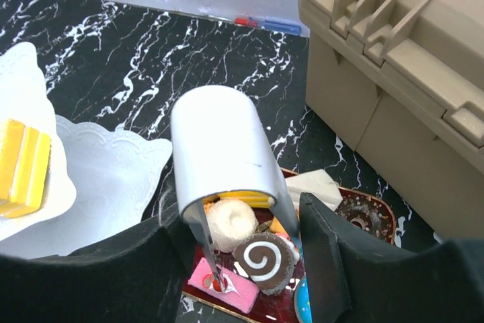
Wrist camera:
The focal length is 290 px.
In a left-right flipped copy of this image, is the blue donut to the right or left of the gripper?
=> left
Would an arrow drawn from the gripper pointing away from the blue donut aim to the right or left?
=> left
